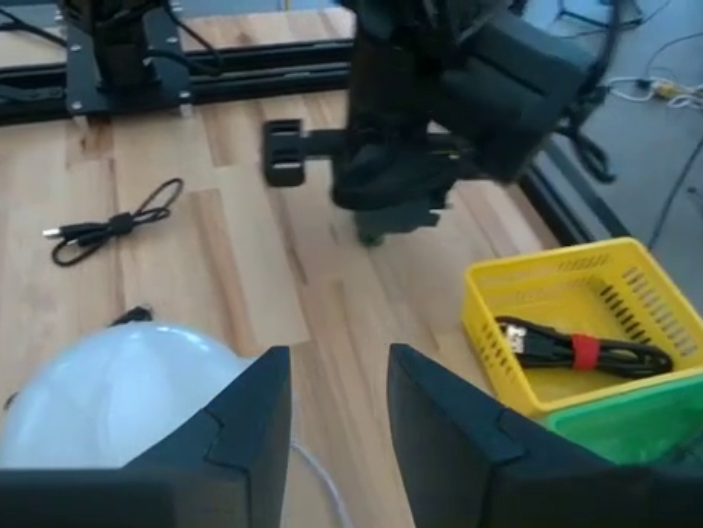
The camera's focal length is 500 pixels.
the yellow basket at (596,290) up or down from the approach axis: Down.
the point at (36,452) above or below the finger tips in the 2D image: Below.
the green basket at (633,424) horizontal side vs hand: Right.
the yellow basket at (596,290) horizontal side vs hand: Right.
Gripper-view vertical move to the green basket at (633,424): Down.
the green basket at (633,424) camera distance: 340 mm.
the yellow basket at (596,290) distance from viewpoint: 416 mm.
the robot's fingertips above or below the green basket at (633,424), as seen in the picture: Above.
